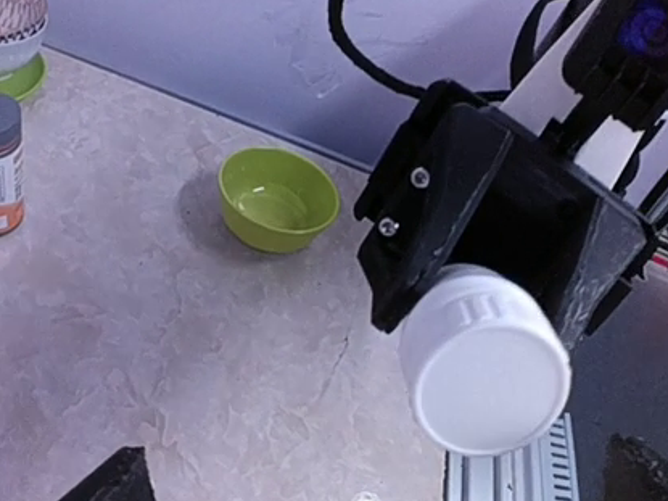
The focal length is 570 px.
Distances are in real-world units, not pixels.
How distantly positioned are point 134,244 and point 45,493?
0.746 ft

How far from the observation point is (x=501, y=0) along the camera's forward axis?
1.885 feet

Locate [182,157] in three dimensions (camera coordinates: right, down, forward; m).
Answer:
(-0.156, -0.094, 0.565)

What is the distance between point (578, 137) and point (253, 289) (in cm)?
34.9

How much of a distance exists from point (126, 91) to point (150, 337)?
0.326 metres

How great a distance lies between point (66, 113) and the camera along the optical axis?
0.546 meters

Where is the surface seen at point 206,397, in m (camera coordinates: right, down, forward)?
(-0.093, 0.107, 0.400)

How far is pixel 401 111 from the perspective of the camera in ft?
2.263

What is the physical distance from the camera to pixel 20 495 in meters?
0.300

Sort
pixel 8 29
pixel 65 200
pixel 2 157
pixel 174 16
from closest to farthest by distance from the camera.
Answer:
pixel 2 157 → pixel 65 200 → pixel 8 29 → pixel 174 16

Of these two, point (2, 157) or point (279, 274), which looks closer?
point (2, 157)

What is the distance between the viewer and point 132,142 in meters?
0.554

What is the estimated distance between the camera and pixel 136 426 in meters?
0.365

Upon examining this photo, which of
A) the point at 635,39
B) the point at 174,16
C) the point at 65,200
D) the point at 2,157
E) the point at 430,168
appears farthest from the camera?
the point at 174,16

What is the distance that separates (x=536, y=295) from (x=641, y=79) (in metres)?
0.071

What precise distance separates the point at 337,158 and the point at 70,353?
0.431 m

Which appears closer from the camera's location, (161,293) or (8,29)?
(161,293)

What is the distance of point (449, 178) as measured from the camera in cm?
14.8

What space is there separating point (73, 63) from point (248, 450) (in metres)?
0.491

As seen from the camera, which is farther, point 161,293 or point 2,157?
point 161,293

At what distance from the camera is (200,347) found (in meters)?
0.427

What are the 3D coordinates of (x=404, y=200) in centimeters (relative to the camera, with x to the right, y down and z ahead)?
(2.2, -1.6, 17.8)

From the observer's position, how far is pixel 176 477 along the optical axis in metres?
0.351
